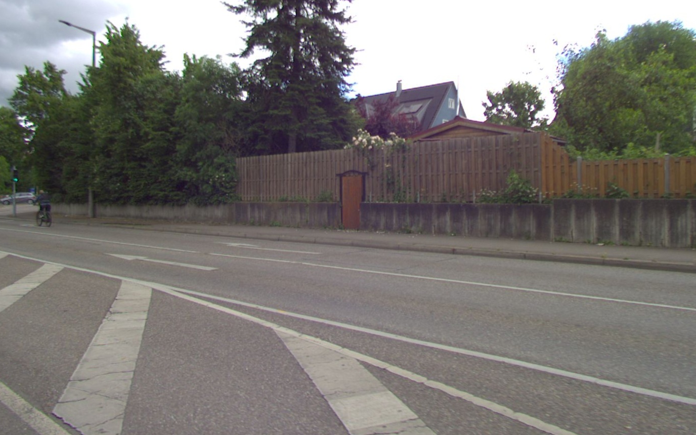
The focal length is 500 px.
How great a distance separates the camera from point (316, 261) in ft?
36.4

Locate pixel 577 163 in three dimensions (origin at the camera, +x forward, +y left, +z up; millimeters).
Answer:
(12497, -5721, 1320)

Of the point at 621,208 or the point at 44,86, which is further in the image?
the point at 44,86

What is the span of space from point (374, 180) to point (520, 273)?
8.52 m

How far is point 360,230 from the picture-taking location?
1717 cm

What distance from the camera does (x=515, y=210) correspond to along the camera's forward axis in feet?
44.0

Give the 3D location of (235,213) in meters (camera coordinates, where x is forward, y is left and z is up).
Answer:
(21.46, 4.77, 0.19)

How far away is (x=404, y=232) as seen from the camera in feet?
51.9

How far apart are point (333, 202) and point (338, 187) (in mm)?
584

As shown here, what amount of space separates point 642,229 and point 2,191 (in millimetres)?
88886

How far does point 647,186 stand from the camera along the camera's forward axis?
1157 centimetres

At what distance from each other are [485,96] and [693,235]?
11.8 m

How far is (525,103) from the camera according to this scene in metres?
20.7

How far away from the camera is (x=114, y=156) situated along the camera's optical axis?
86.2 ft

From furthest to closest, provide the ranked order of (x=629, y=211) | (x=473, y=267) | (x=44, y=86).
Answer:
(x=44, y=86)
(x=629, y=211)
(x=473, y=267)

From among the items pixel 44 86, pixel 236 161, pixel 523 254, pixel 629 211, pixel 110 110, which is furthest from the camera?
pixel 44 86

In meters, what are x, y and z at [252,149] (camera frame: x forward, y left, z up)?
(22.26, 4.25, 2.93)

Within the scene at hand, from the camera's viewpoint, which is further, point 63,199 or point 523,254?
point 63,199

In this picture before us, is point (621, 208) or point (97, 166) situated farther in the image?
point (97, 166)

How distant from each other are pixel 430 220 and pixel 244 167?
31.0ft

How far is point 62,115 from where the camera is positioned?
3369 cm

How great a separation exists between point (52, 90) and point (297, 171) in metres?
27.4

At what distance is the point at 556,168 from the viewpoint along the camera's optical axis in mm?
12879
